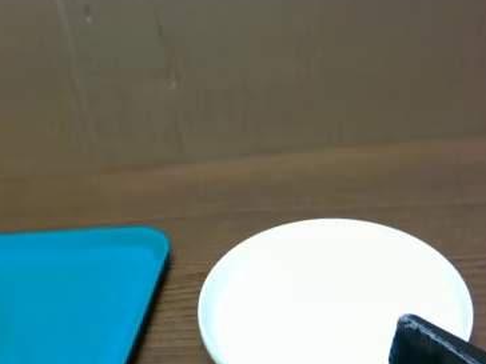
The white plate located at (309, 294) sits 275 millimeters from the gripper's fingertips.
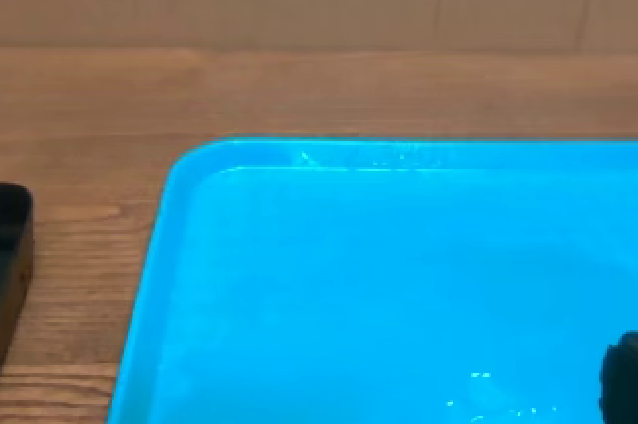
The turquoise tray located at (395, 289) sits 249 millimeters from the gripper's fingertips.
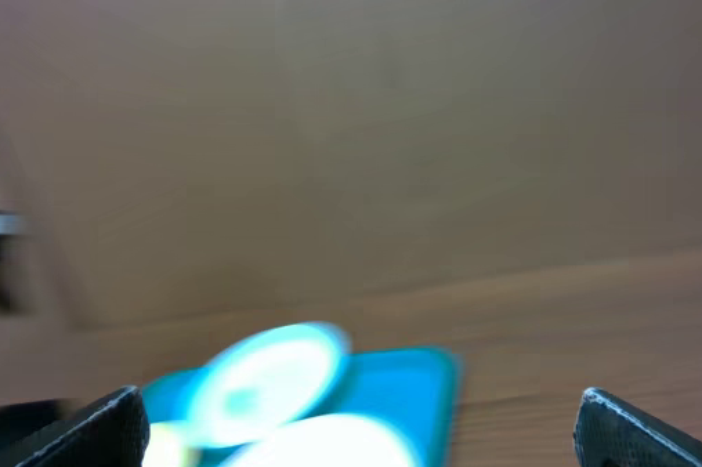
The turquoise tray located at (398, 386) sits 379 millimeters from the gripper's fingertips.
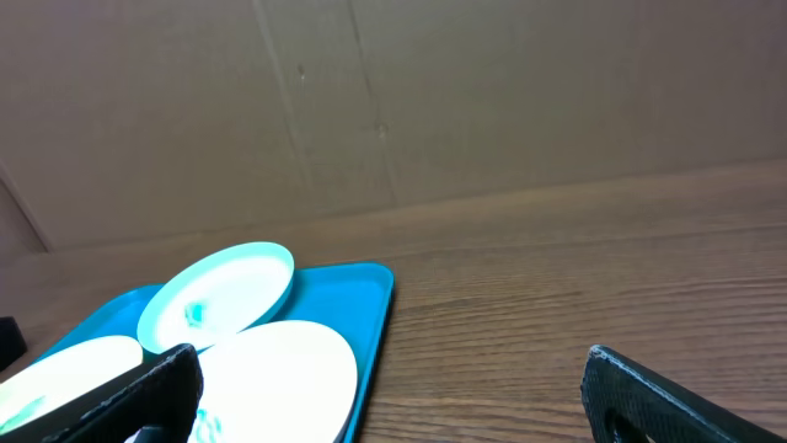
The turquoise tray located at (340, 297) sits 365 millimeters from the gripper's fingertips.
